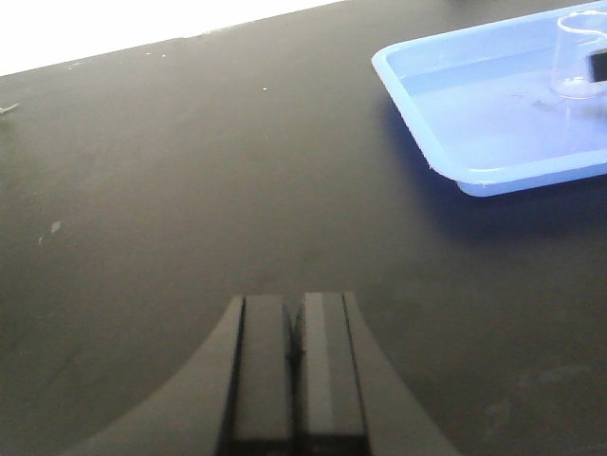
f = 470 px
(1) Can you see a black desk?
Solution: Yes
